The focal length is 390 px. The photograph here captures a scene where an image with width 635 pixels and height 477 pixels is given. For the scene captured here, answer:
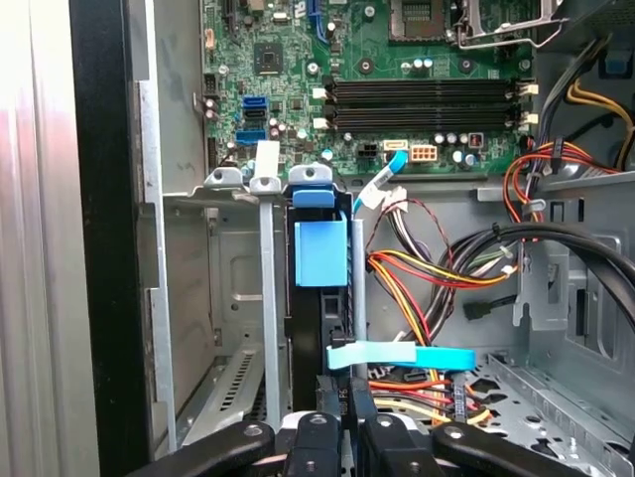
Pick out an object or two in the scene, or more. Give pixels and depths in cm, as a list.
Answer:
- disk (319,253): 15.7 cm

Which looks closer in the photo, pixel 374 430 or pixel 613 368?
pixel 374 430

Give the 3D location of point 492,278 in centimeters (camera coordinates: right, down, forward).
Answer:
(11.1, 2.2, 24.7)

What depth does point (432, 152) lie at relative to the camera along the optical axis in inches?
11.23

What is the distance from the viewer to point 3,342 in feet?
1.043

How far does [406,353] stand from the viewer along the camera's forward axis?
15.4 centimetres

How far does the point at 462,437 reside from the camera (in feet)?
0.333

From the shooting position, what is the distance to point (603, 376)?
0.231 m

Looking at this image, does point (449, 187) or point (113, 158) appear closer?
point (113, 158)

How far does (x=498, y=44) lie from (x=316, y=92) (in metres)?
0.136

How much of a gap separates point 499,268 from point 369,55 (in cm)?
19.0

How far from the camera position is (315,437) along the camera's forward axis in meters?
0.104

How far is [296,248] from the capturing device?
0.157m

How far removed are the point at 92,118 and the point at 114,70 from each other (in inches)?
0.73

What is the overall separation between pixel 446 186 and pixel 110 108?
0.243 meters

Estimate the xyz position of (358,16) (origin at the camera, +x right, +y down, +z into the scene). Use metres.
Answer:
(0.030, -0.168, 0.288)

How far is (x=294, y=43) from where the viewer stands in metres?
0.288

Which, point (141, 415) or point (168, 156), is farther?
point (168, 156)
